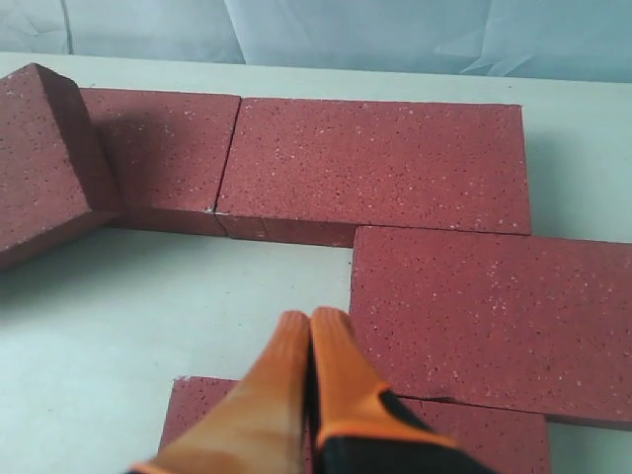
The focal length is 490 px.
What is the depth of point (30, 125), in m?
0.350
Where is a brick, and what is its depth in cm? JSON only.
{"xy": [57, 187], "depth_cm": 34.6}
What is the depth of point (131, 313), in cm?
40.4
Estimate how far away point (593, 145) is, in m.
0.429
